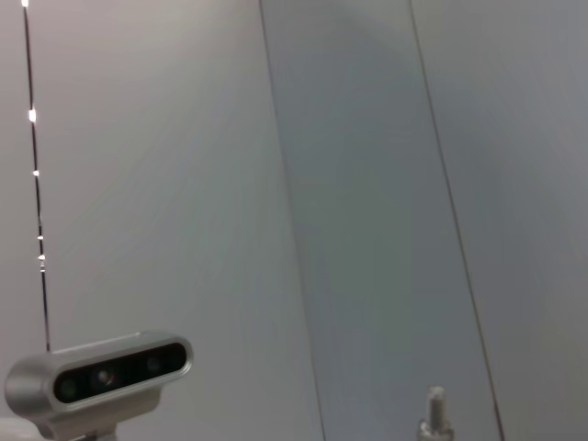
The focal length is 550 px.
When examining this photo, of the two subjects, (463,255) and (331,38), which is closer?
(463,255)

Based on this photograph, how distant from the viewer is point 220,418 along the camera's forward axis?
0.838 metres

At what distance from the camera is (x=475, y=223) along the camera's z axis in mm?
592

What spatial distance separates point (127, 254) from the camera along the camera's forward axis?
0.825m

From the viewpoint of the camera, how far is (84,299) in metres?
0.786

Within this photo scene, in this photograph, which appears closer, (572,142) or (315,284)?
(572,142)

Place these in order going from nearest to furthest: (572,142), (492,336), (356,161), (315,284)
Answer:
1. (572,142)
2. (492,336)
3. (356,161)
4. (315,284)

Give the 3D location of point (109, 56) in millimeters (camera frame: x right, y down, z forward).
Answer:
(-299, -260, 881)

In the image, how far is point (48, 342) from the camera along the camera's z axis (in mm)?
755

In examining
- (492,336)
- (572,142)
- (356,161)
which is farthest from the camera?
(356,161)

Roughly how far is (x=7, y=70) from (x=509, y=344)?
2.488 ft

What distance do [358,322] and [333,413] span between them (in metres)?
0.176

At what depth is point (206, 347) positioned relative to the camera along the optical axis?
2.785ft

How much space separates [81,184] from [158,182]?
0.367ft

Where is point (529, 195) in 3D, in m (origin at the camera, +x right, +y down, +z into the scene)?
(0.217, -0.025, 0.532)

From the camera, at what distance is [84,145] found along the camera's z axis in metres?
0.831

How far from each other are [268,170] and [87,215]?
30.8cm

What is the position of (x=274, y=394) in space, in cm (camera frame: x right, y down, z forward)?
(-4.1, 27.3, 88.2)

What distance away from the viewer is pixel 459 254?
0.613 m

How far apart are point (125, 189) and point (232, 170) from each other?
0.592 ft

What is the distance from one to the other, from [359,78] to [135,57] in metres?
0.376

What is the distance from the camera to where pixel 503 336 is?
56.6 centimetres

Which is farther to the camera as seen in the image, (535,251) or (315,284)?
(315,284)
